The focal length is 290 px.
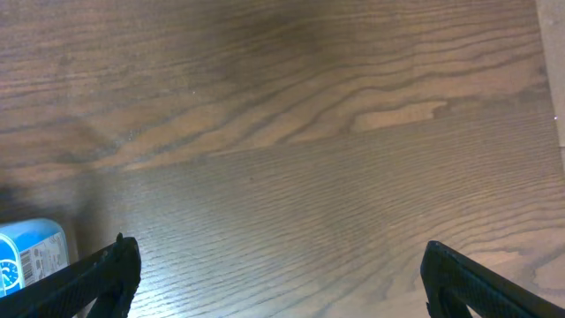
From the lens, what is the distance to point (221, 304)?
0.265 metres

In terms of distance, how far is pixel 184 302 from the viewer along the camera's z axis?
259mm

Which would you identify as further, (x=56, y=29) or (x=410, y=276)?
(x=410, y=276)

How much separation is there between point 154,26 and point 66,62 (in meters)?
0.079

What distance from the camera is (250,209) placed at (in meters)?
0.273

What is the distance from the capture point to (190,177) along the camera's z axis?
26.2cm

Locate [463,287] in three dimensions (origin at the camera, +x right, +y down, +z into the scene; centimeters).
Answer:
(4.8, 3.4, 7.4)

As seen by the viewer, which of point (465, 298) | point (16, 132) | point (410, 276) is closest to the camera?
point (465, 298)

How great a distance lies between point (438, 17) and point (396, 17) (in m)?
0.054

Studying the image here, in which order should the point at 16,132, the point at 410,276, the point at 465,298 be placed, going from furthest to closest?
1. the point at 410,276
2. the point at 16,132
3. the point at 465,298

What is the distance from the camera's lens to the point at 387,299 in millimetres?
302

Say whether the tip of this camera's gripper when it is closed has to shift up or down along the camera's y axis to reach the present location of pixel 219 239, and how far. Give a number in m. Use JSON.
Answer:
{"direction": "down", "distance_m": 0.041}

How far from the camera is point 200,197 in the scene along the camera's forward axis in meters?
0.264

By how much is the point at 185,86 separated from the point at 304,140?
0.404 ft

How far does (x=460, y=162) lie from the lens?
325 millimetres

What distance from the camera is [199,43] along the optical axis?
0.266 metres

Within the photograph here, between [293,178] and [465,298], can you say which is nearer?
[465,298]

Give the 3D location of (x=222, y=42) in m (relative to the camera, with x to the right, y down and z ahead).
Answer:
(-0.054, -0.109, 0.271)

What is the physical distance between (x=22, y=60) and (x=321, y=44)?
26.5 centimetres

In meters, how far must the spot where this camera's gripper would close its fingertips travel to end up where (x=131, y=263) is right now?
0.047

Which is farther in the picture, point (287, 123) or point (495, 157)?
point (495, 157)

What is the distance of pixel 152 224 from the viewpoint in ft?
0.834

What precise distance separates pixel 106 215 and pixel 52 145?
7.3cm

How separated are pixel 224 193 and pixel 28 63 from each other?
0.196m

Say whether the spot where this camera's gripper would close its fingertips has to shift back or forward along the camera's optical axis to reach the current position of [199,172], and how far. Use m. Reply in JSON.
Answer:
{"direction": "forward", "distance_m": 0.169}

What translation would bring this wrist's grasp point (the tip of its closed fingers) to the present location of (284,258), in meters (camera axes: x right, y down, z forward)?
(0.005, 0.063, 0.184)

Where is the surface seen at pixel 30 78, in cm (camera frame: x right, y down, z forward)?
(-20.8, -6.6, 23.7)
